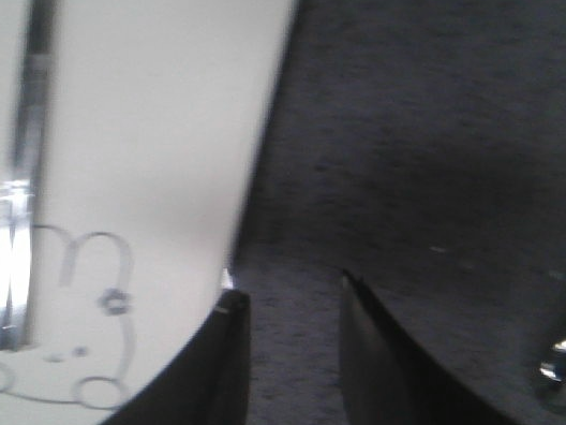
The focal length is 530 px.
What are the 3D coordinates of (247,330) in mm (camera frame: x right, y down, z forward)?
(-7, 24, 110)

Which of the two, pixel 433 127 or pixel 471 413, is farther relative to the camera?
pixel 433 127

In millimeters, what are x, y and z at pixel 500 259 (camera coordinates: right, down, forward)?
(91, 19, 223)

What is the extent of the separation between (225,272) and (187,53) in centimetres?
8.9

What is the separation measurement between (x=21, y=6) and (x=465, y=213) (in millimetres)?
194

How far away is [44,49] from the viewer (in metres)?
0.203

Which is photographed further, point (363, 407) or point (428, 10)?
point (428, 10)

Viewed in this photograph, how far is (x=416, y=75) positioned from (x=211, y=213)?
0.328ft

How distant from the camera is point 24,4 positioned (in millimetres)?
201

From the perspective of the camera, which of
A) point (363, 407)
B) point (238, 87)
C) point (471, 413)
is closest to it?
point (471, 413)

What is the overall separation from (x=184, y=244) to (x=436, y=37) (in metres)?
0.132

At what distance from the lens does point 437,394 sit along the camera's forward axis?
0.074 m

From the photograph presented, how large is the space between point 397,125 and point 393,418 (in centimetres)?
15.7

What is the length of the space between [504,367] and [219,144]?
153mm

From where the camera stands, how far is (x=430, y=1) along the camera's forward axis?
20.9cm

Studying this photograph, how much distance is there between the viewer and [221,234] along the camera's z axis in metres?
0.213

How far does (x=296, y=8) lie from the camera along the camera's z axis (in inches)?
8.14

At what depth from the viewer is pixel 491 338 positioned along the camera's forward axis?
8.95 inches

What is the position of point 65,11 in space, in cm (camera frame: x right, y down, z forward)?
(-8.4, -7.7, 20.2)

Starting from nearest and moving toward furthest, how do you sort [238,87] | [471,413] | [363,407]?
[471,413], [363,407], [238,87]

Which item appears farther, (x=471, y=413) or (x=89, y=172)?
(x=89, y=172)

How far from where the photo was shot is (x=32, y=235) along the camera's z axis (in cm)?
21.2

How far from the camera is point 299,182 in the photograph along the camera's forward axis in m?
0.215
